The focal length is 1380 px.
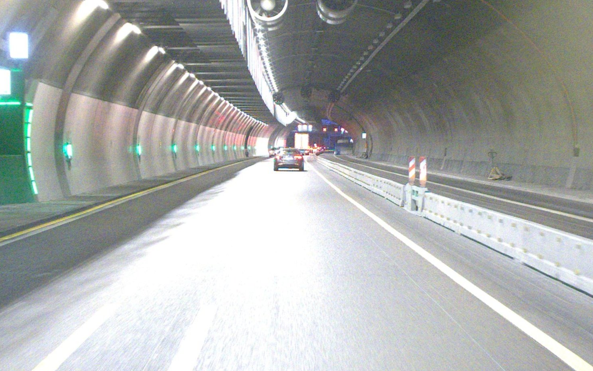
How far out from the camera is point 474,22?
56.6 meters

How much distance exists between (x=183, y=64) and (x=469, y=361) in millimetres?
51039

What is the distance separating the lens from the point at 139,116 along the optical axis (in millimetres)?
55300

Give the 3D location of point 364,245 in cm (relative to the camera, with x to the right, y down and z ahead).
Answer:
(100, 89, 2048)

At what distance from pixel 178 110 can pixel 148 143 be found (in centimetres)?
1140

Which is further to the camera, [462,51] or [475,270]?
[462,51]

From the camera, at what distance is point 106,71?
139 ft

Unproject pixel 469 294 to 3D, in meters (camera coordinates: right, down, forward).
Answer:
(1.78, 1.11, 14.20)

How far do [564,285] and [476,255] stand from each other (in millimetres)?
3880

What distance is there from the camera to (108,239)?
71.5 feet

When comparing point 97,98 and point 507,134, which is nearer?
point 97,98

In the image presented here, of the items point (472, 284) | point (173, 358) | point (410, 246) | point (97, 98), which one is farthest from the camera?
point (97, 98)

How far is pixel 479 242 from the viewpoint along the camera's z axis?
21.7 metres

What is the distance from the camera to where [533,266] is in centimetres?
1749

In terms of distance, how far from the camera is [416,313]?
492 inches

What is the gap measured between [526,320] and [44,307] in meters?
4.33

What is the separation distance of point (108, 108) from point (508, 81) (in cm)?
2277

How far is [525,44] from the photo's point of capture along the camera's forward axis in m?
52.2

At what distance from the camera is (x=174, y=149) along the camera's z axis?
236 feet

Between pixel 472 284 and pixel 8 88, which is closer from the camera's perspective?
pixel 472 284

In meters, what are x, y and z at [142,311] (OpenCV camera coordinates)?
(-1.41, 1.14, 12.59)

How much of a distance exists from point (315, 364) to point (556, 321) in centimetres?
322

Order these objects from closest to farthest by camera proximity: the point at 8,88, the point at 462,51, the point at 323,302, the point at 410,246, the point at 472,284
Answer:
the point at 323,302
the point at 472,284
the point at 410,246
the point at 8,88
the point at 462,51
